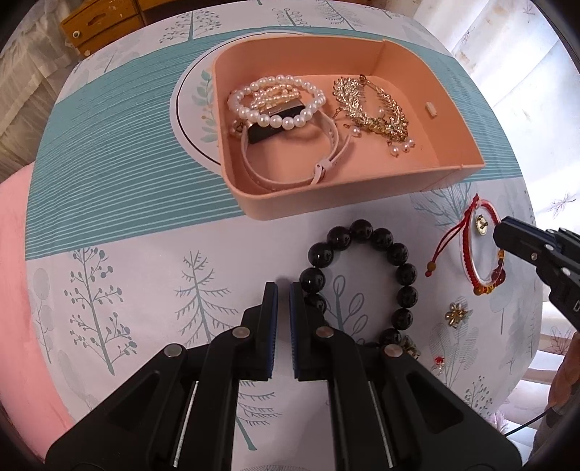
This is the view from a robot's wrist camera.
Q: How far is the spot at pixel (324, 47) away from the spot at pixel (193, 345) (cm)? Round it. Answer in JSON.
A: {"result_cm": 24}
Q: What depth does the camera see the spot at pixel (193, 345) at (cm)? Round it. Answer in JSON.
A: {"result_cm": 12}
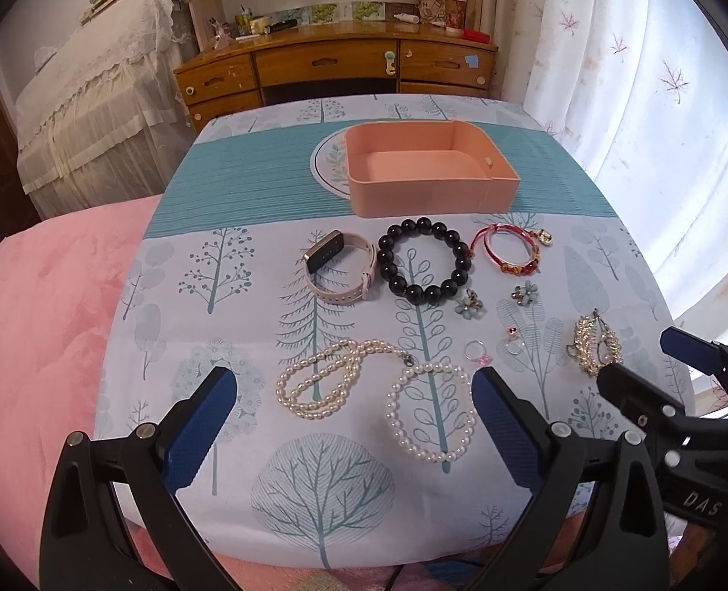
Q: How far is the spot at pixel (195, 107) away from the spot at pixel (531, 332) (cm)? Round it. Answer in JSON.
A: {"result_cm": 127}
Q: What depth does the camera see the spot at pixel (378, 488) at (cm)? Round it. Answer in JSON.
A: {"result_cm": 17}
